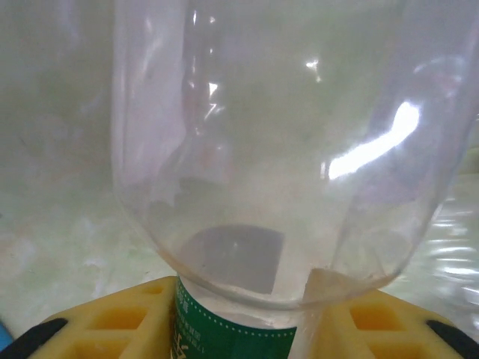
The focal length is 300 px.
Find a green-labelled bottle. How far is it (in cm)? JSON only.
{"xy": [254, 149], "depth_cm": 17.9}
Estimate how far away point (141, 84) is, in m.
0.174
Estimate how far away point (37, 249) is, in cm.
17.5
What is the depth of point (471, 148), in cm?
18.5
